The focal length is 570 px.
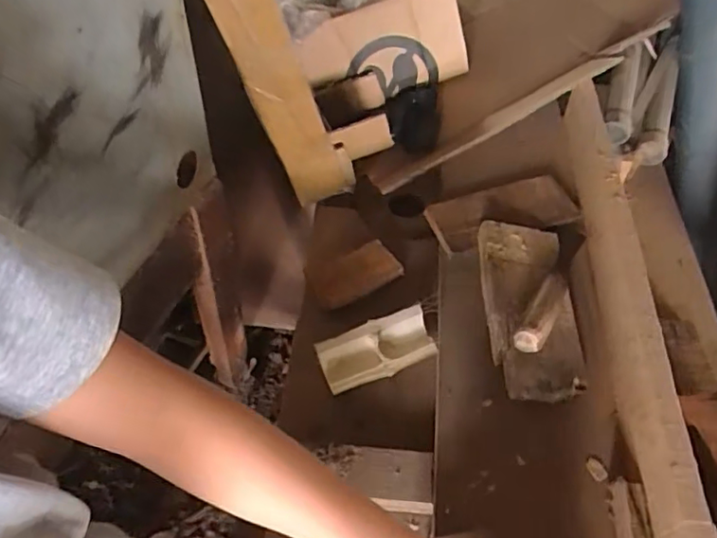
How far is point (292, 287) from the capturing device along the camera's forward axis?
1.283 metres

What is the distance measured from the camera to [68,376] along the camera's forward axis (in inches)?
9.87

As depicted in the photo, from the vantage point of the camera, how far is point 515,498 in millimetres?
532

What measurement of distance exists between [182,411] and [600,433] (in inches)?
16.87

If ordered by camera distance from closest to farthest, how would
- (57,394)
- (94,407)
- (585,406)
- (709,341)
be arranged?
(57,394) < (94,407) < (585,406) < (709,341)

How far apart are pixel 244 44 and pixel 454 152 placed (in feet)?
1.002

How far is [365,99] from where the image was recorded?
88.9cm

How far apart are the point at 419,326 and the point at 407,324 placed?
0.045 feet

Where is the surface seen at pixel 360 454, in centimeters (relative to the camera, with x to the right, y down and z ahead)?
(0.2, 18.8, 57.6)

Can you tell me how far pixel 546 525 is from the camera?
0.516 metres

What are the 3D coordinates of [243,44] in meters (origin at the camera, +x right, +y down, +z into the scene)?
(-0.124, -0.243, 0.618)

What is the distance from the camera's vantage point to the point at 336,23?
0.840 metres

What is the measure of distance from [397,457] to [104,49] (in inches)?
19.95

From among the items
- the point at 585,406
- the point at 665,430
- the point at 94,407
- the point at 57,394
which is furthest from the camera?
the point at 585,406

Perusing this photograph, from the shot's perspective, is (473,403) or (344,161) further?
(344,161)

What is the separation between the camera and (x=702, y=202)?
3.348ft

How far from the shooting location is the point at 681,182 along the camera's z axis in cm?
102.7

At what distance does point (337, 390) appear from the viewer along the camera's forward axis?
24.44 inches

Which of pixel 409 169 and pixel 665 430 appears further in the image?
pixel 409 169

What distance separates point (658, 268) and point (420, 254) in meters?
0.371

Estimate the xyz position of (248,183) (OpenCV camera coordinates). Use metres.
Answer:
(-0.191, -0.150, 0.994)

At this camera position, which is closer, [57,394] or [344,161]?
[57,394]

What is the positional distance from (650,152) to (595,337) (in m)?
0.295
